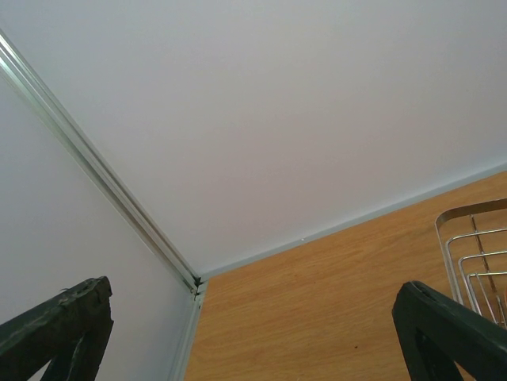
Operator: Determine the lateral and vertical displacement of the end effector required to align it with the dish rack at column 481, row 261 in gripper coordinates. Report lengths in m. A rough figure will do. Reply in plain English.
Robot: In the tool frame, pointing the fingers straight at the dish rack at column 481, row 261 calls for a shift of 0.29 meters right and 0.18 meters down.
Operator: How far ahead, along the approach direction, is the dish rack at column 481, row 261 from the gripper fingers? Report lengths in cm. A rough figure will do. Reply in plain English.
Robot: Ignoring sideways offset, the dish rack at column 481, row 261 is ahead of the fingertips along the gripper's pointing direction by 24 centimeters.
